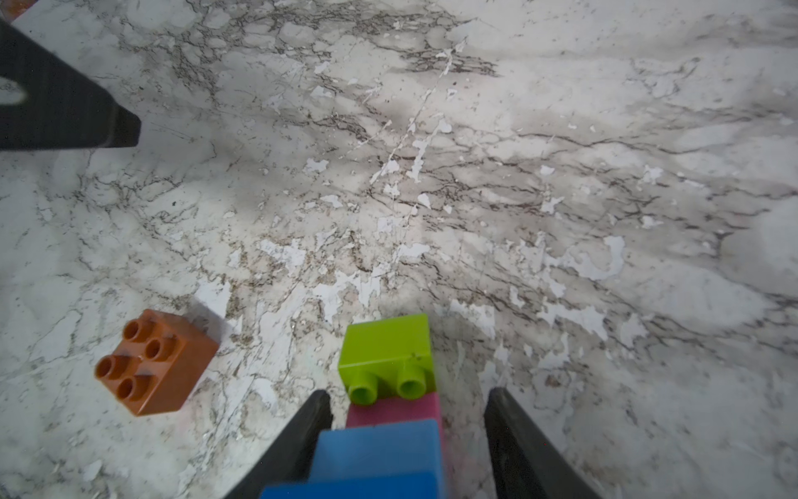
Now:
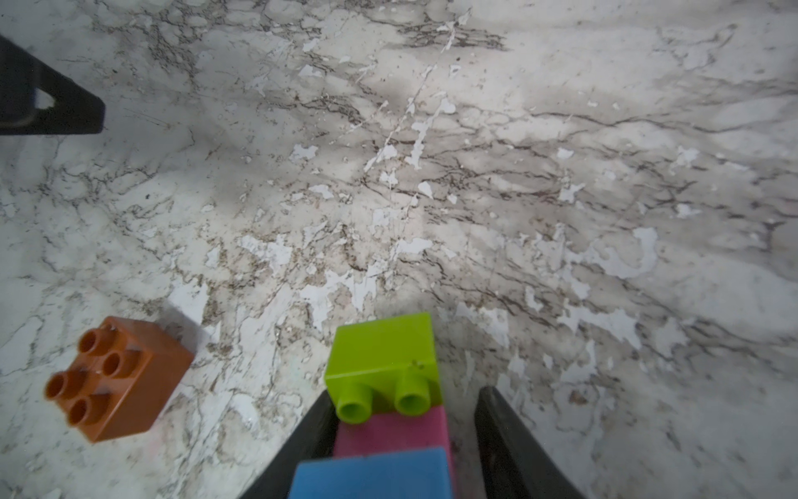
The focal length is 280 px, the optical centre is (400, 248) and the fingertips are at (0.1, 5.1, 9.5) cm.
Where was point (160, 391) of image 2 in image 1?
[190, 375]
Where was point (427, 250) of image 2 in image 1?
[425, 254]
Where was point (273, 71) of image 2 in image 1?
[287, 91]
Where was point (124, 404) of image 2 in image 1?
[162, 384]
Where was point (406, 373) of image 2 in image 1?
[406, 363]
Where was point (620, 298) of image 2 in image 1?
[591, 297]
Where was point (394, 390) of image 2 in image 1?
[396, 377]
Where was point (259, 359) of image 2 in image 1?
[276, 348]
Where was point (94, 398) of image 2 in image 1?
[138, 378]
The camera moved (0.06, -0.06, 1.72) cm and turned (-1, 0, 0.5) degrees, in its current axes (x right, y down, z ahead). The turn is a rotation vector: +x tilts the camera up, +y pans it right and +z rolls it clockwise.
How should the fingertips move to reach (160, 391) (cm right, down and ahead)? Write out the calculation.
Same point in image 1: (190, 375)
Lens distortion: small
With the camera's turn undone = (190, 375) rotated by (1, 0, -0.5) degrees = (193, 371)
Disparity in x = 193 - 160 = 33 px
Pixels from centre = 193 - 400 = -207 px
Depth = (focal length × move right - pixels from centre × move ahead) / disparity = (280 × 0.06 - (-207) × 1.72) / 33 = (16.8 - (-356.04)) / 33 = 372.84 / 33 = 11.3 cm
Right of the camera ≈ -9.8 cm
Down from the camera ≈ 5.4 cm
From the fingertips = (right, down, depth) - fingertips = (-9.8, 5.4, 11.3) - (0.1, 5.1, 9.5) = (-9.9, 0.3, 1.8) cm
Between the fingers? no
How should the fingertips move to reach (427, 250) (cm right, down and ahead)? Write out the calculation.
Same point in image 1: (425, 254)
Lens distortion: small
With the camera's turn undone = (425, 254) rotated by (1, 0, -0.5) degrees = (425, 249)
Disparity in x = 425 - 427 = -2 px, too small to triangulate
Estimated depth ≈ 12.3 cm
Right of the camera = (x - centre x) × depth / focal length = (427 - 400) × 12.3 / 280 = 1.2 cm
Down from the camera = (y - centre y) × depth / focal length = (250 - 248) × 12.3 / 280 = 0.1 cm
From the fingertips = (right, down, depth) - fingertips = (1.2, 0.1, 12.3) - (0.1, 5.1, 9.5) = (1.1, -5.0, 2.8) cm
Between the fingers? no
